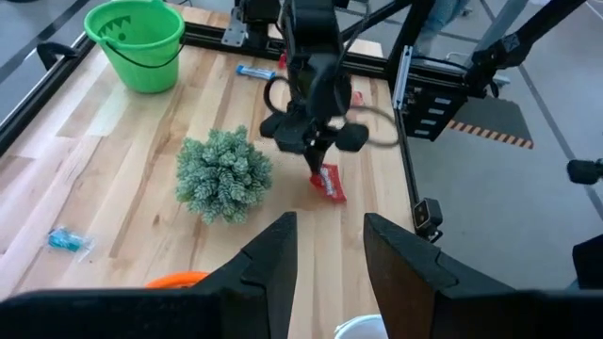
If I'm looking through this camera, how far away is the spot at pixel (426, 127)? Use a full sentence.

The range from the camera to the spot at pixel (426, 127) is 937 mm.

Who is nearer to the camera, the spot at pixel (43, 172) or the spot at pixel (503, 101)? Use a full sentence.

Of the spot at pixel (43, 172) and the spot at pixel (503, 101), the one in front from the camera's view is the spot at pixel (43, 172).

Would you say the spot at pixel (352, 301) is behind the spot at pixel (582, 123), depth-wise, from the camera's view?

no

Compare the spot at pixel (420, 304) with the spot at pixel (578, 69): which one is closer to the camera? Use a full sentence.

Measured from the camera, the closer of the spot at pixel (420, 304) and the spot at pixel (578, 69) is the spot at pixel (420, 304).

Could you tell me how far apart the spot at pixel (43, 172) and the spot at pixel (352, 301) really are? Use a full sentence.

Between the spot at pixel (43, 172) and the spot at pixel (352, 301), the distance is 543 mm.

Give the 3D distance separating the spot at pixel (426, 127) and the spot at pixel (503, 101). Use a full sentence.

Measured point to point, the spot at pixel (426, 127) and the spot at pixel (503, 101) are 1960 mm apart.

